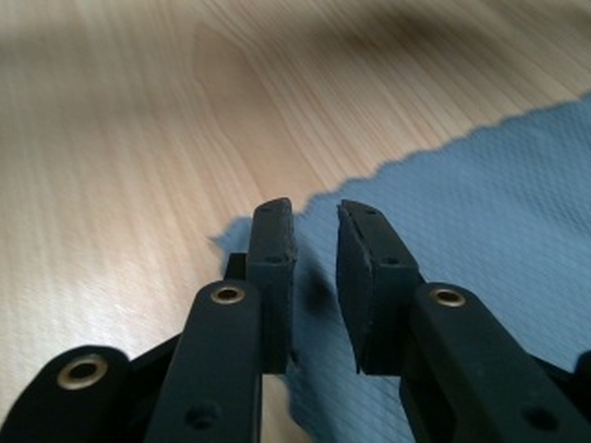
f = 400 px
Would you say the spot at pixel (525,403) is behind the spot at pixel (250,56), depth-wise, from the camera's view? No.
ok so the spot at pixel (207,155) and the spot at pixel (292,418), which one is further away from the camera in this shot spot at pixel (207,155)
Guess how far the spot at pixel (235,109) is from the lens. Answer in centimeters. 14.9
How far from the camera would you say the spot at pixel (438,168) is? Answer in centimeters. 14.0
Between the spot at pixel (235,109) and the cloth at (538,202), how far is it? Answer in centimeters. 11.0
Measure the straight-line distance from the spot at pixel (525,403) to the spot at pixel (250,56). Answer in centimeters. 15.3
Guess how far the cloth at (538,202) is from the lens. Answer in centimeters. 13.6
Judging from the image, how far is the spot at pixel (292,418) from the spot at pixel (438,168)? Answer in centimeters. 9.3
